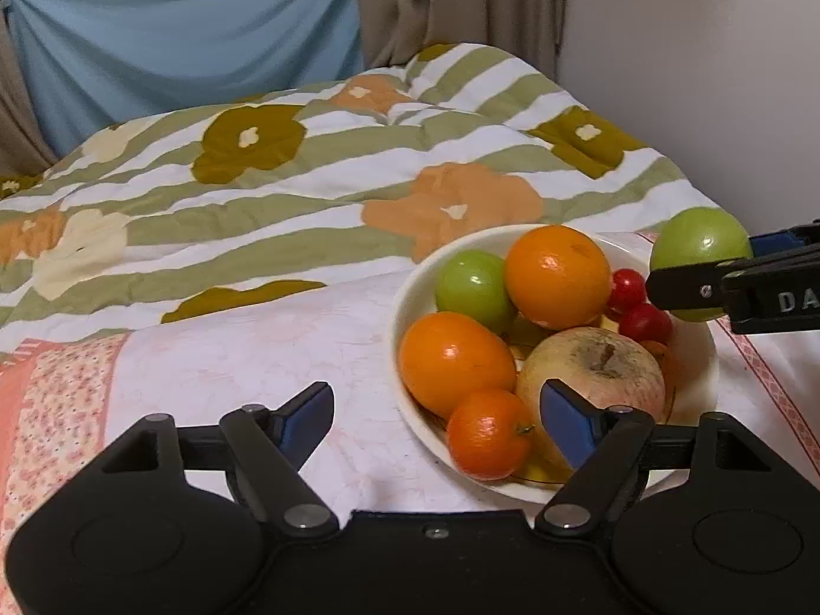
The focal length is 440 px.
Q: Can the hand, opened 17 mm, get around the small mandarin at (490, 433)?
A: no
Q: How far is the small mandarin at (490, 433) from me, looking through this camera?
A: ~172 mm
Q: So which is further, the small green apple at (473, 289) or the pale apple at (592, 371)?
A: the small green apple
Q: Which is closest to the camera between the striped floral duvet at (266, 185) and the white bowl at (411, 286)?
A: the white bowl
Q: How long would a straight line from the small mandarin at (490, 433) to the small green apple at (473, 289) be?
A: ~96 mm
